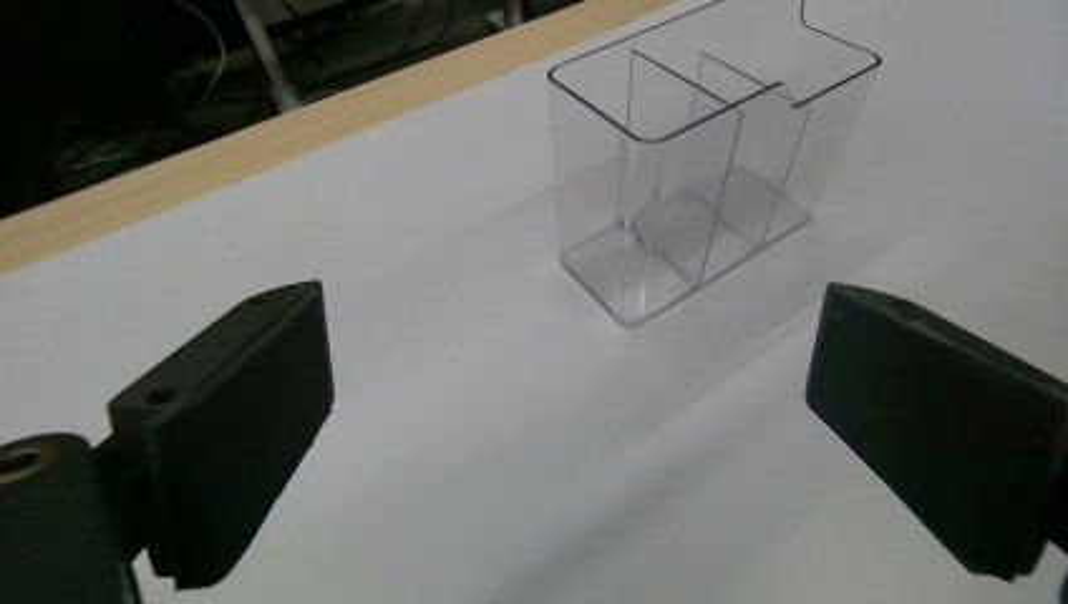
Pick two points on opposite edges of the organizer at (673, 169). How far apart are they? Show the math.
Real size ≈ 14.1 cm
Opposite edges: (558, 220), (852, 45)
Size in pixels = sqrt((852 - 558)^2 + (220 - 45)^2) = 342 px
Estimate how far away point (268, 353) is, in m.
0.080
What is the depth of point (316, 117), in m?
0.416
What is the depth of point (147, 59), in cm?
122.1
